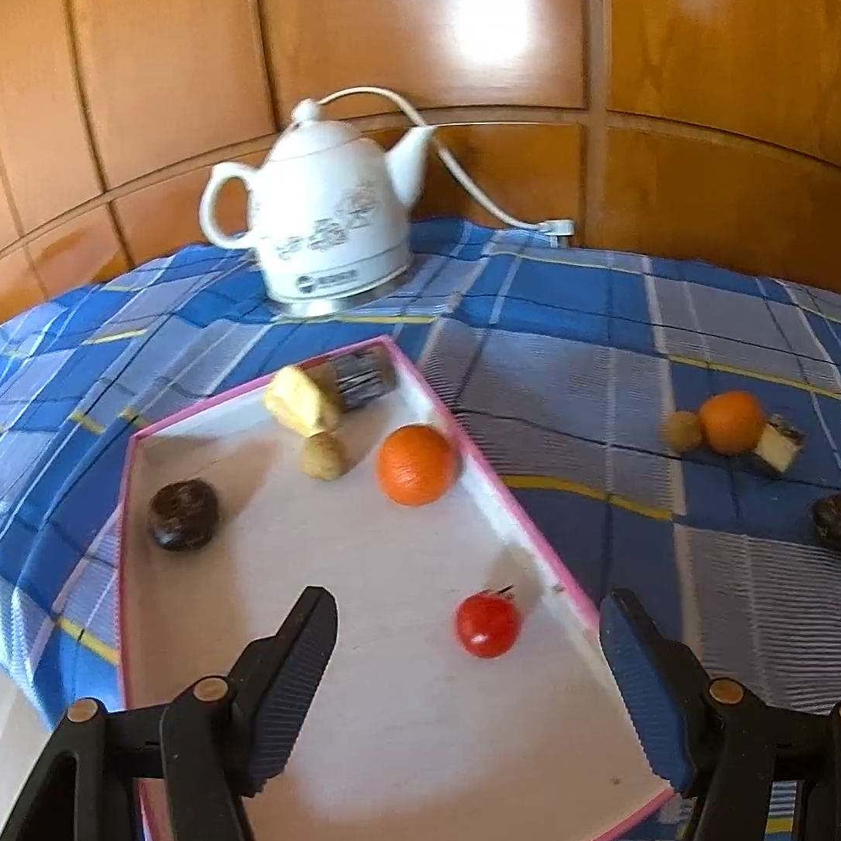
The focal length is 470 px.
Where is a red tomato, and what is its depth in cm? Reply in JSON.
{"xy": [488, 625], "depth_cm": 17.1}
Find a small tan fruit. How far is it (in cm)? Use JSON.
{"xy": [324, 457], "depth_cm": 24.5}
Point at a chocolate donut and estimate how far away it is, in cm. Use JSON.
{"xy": [183, 515], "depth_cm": 21.5}
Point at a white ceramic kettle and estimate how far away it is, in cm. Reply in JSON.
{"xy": [324, 224], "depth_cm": 34.7}
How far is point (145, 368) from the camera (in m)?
0.36
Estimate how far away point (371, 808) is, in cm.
14.1
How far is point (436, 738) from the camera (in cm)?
16.1
